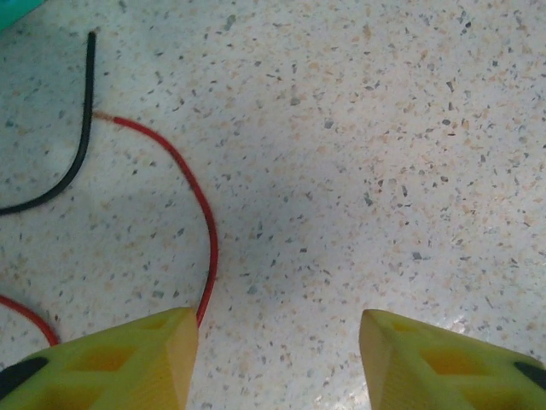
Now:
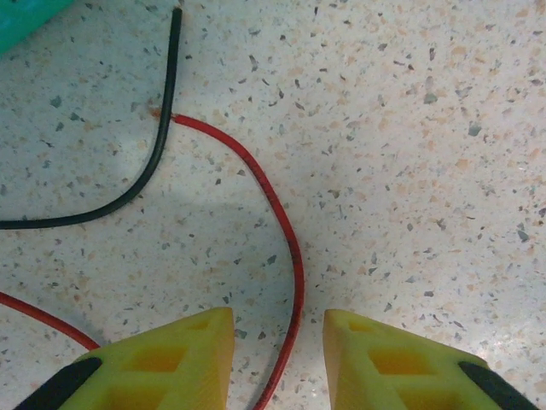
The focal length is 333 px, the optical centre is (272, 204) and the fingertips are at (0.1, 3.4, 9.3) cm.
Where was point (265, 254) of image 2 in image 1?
[175, 228]
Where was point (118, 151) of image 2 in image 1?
[49, 151]
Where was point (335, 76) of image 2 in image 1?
[223, 86]
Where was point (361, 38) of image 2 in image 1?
[241, 57]
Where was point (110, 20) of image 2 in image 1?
[38, 44]
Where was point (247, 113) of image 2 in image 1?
[156, 116]
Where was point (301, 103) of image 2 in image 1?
[198, 108]
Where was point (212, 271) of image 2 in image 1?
[132, 245]
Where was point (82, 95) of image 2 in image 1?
[16, 105]
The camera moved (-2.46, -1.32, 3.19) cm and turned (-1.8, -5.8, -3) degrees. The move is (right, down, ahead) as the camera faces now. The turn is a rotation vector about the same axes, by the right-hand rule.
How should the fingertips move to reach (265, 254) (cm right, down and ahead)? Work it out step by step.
Match in image 1: (175, 228)
Lens distortion: small
Corrected for the turn = (175, 228) rotated by (1.8, 5.8, 3) degrees = (210, 213)
Disparity in x = 210 - 265 = -55 px
Pixels from centre = 210 - 272 = -62 px
Depth = (focal length · move right - pixels from centre · move ahead) / disparity = (333 · (-2.46) - (-62) · 3.19) / (-55) = (-819.18 - (-197.78)) / (-55) = -621.4 / (-55) = 11.3 cm
Right of the camera = (x - centre x) · depth / focal length = (265 - 272) · 11.3 / 333 = -0.2 cm
Down from the camera = (y - centre y) · depth / focal length = (254 - 204) · 11.3 / 333 = 1.7 cm
From the fingertips = (right, down, depth) - fingertips = (-0.2, 1.7, 11.3) - (0.1, 3.4, 9.3) = (-0.3, -1.7, 2.0) cm
Between the fingers? no
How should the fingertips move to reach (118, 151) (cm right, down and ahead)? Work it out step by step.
Match in image 1: (49, 151)
Lens distortion: small
Corrected for the turn = (49, 151) rotated by (1.8, 5.8, 3) degrees = (97, 133)
Disparity in x = 97 - 118 = -21 px
Pixels from centre = 97 - 272 = -175 px
Depth = (focal length · move right - pixels from centre · move ahead) / disparity = (333 · (-2.46) - (-175) · 3.19) / (-21) = (-819.18 - (-558.25)) / (-21) = -260.93 / (-21) = 12.4 cm
Right of the camera = (x - centre x) · depth / focal length = (118 - 272) · 12.4 / 333 = -5.7 cm
Down from the camera = (y - centre y) · depth / focal length = (151 - 204) · 12.4 / 333 = -2.0 cm
From the fingertips = (right, down, depth) - fingertips = (-5.7, -2.0, 12.4) - (0.1, 3.4, 9.3) = (-5.8, -5.4, 3.1) cm
Between the fingers? no
